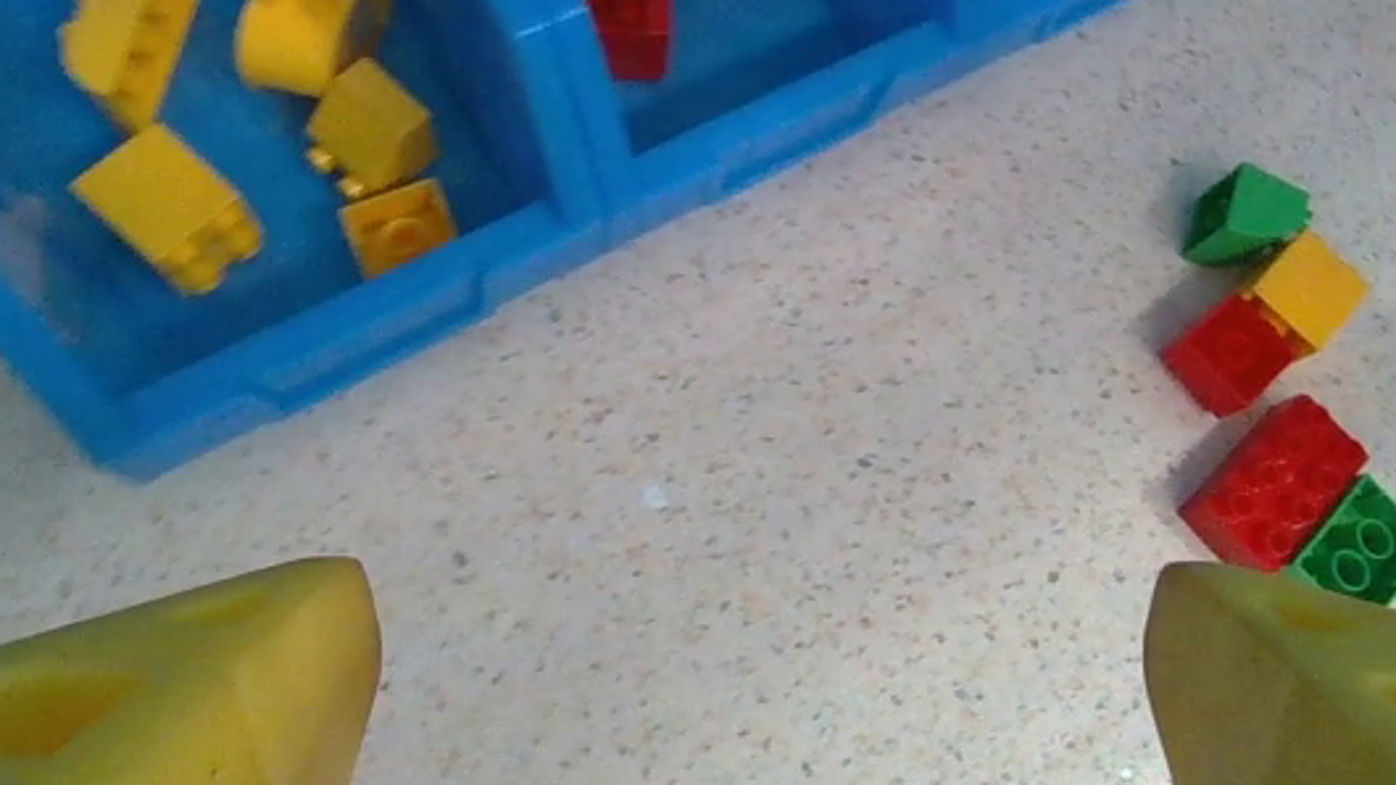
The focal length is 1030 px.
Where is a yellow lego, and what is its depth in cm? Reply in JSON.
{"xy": [154, 190], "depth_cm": 31.5}
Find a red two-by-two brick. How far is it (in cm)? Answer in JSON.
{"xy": [1297, 464], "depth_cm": 35.6}
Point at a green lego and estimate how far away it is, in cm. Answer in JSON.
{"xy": [1370, 546], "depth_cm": 35.4}
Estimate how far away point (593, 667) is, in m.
0.313
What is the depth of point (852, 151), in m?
0.401
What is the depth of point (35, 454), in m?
0.312
